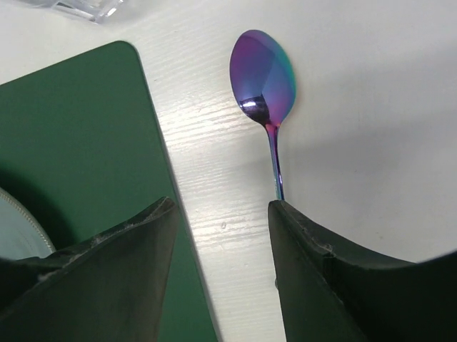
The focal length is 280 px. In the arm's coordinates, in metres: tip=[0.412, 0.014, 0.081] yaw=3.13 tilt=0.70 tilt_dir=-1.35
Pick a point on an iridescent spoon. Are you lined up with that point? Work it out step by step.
Iridescent spoon: pixel (262, 80)
Where the gripper would land if lowered vertically: (241, 175)
Error right in the image ≈ 0.015 m
Error up in the image ≈ 0.070 m
Image right, in the arm's axes = (cos(yaw), sin(yaw)) = (cos(3.13), sin(3.13)) = (-1.000, 0.012)
Image up, in the arm's axes = (-sin(yaw), cos(yaw)) = (-0.012, -1.000)
Move = error right · image right + error up · image up = 0.015 · (-1.000, 0.012) + 0.070 · (-0.012, -1.000) = (-0.016, -0.070) m
New position = tip + move = (0.412, 0.014) + (-0.016, -0.070) = (0.396, -0.056) m
Distance to move = √((-0.016)² + (-0.070)²) = 0.072 m
Lined up (within 0.02 m)? 0.072 ≥ 0.02, so no
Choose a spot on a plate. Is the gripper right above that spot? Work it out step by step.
Plate: pixel (24, 240)
Where the gripper would land if lowered vertically: (241, 175)
Error right in the image ≈ -0.202 m
Error up in the image ≈ -0.069 m
Image right, in the arm's axes = (cos(yaw), sin(yaw)) = (cos(3.13), sin(3.13)) = (-1.000, 0.012)
Image up, in the arm's axes = (-sin(yaw), cos(yaw)) = (-0.012, -1.000)
Move = error right · image right + error up · image up = -0.202 · (-1.000, 0.012) + (-0.069) · (-0.012, -1.000) = (0.203, 0.067) m
New position = tip + move = (0.412, 0.014) + (0.203, 0.067) = (0.615, 0.081) m
Distance to move = √(0.203² + 0.067²) = 0.214 m
Lined up (within 0.02 m)? 0.214 ≥ 0.02, so no
